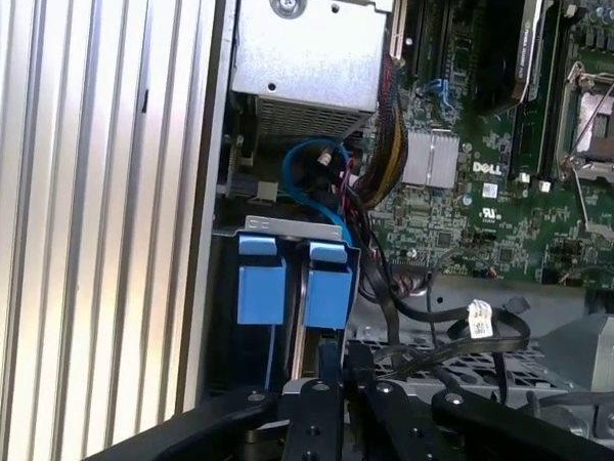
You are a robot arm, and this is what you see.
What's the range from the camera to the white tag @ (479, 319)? 0.223 m.
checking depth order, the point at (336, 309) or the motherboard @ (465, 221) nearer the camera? The point at (336, 309).
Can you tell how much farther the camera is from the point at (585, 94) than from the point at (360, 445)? 0.228 m.
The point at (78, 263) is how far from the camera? 0.319 m.
